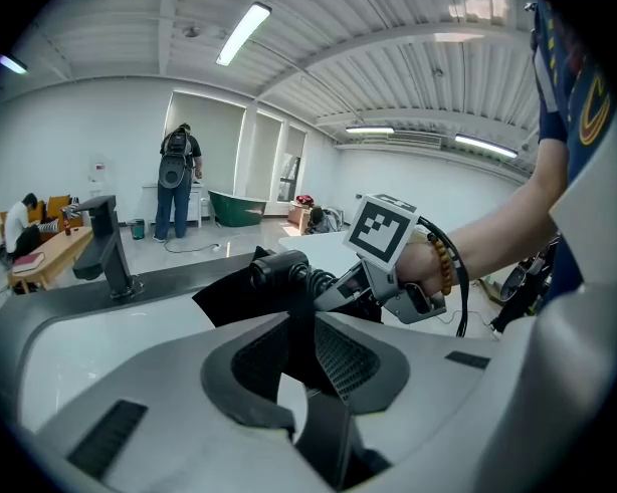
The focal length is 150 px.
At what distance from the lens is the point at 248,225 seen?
3.111 metres

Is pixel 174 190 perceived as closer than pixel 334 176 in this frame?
Yes

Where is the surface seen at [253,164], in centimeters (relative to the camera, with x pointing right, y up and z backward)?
(-130.5, 198.1, -322.4)

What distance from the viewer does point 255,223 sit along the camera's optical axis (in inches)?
128.79

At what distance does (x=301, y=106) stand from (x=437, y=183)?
12.725 feet

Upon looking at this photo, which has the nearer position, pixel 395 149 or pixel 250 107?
pixel 250 107

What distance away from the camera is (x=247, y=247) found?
2184 mm

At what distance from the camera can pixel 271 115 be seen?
9.570 ft

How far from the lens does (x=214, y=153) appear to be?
99.40 inches

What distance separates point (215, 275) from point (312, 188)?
4.795m

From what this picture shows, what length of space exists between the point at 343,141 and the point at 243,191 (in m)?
3.586

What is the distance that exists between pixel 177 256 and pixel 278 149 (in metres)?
3.422

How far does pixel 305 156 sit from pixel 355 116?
1776mm

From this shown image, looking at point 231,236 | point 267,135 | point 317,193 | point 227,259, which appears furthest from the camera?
point 317,193

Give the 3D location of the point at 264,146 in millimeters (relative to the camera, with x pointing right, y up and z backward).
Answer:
(-1056, 2467, -3203)

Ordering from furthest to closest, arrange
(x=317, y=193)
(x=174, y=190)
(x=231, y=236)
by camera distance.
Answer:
(x=317, y=193) > (x=231, y=236) > (x=174, y=190)

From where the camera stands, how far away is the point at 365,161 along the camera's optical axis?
4.228 m

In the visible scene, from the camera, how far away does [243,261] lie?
1.293 feet

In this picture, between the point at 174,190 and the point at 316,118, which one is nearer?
the point at 174,190

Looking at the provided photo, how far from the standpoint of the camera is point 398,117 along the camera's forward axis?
2.132 meters

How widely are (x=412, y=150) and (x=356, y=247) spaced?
4.478 metres

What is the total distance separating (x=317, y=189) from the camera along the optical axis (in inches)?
189.77

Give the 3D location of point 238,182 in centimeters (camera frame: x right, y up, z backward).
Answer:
(-160.0, 147.9, -311.8)
